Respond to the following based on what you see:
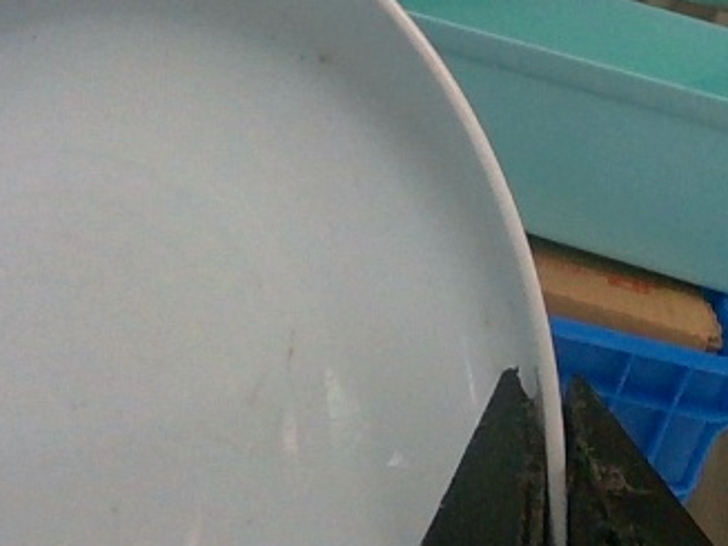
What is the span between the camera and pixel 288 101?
0.418ft

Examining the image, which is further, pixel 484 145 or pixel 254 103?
pixel 254 103

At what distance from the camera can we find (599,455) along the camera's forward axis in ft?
0.269

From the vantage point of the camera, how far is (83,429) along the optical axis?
0.135m

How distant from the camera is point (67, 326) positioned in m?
0.139

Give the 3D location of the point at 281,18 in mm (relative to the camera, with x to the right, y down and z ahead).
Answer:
(-11, -36, 125)

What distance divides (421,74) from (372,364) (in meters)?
0.038

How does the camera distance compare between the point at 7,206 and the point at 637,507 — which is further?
the point at 7,206

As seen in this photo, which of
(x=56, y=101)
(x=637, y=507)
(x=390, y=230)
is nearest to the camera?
(x=637, y=507)

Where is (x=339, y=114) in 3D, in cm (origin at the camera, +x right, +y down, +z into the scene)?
(-0.3, -2.2, 12.2)

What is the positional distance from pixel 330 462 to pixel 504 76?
351 mm

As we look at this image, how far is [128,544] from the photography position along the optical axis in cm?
12.8

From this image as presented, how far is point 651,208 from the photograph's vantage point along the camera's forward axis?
447 millimetres

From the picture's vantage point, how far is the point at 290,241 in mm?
127

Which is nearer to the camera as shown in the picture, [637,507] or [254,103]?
[637,507]

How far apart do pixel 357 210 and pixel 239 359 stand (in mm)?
27

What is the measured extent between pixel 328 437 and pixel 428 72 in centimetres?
5.0

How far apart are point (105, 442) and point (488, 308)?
0.063 metres

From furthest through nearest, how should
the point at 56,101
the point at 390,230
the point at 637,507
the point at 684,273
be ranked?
the point at 684,273
the point at 56,101
the point at 390,230
the point at 637,507

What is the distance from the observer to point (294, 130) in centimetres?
12.7

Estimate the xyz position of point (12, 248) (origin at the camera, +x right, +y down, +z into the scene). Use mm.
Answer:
(-54, -4, 146)

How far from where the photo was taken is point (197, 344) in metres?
0.130
